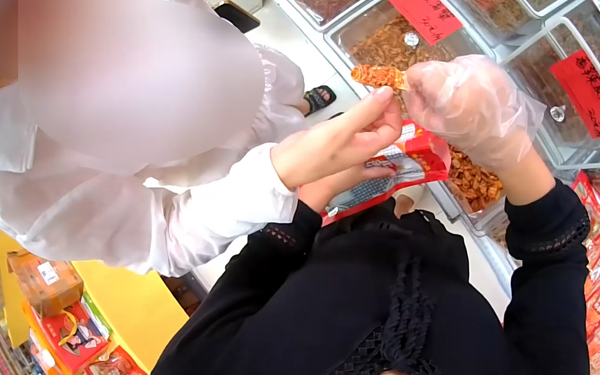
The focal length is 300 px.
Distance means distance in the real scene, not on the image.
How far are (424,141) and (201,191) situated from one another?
0.928 feet

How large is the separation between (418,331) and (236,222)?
0.619 feet

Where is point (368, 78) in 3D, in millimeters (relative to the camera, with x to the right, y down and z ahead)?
(58, -97, 244)

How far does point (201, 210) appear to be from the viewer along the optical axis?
0.957 ft

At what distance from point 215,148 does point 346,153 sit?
0.237m

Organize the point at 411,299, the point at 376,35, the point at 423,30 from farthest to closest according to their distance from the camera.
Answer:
the point at 376,35 → the point at 423,30 → the point at 411,299

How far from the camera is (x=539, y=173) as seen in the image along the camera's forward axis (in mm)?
214

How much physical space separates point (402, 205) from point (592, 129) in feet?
2.831

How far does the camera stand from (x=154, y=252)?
0.290m

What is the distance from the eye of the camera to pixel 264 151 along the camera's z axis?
0.887 feet

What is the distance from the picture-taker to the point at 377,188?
0.460 m

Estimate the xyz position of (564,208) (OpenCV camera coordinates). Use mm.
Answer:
(265, 21, 209)

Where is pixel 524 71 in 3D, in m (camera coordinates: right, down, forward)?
(0.483, -0.270, 0.473)

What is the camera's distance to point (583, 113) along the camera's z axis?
316 mm

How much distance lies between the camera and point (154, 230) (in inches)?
11.21

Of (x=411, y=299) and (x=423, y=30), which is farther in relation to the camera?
(x=423, y=30)

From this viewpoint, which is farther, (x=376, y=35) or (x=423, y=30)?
(x=376, y=35)

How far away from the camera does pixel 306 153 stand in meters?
0.235

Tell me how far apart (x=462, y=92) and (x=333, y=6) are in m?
0.687

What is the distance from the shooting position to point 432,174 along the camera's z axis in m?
0.393

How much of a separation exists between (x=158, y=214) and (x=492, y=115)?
328 mm

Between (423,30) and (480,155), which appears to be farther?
(423,30)

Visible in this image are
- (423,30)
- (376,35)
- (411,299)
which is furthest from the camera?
(376,35)
